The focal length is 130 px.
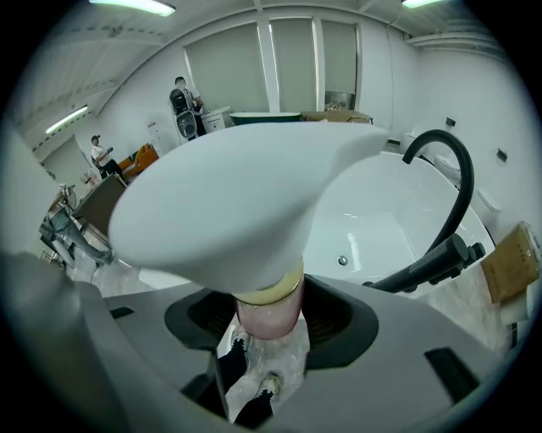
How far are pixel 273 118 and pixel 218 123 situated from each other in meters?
1.042

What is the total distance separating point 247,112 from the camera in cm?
218.8

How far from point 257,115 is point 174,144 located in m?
2.164

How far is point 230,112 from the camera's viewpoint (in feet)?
6.917

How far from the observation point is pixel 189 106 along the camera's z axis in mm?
1394

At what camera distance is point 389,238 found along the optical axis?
63.3 centimetres

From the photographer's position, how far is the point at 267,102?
2041 mm

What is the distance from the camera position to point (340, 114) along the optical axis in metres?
1.190

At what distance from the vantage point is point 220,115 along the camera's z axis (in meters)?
1.830

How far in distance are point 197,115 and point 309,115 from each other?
6.026 feet

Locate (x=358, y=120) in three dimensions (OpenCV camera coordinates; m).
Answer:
(0.981, -1.063, 1.080)

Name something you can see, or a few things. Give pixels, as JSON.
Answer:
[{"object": "broad white cap", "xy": [228, 202]}, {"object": "tub basin", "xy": [382, 224]}]

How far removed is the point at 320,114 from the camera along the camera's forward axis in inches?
63.40

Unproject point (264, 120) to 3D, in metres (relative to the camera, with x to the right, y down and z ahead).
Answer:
(-0.108, -1.463, 1.722)
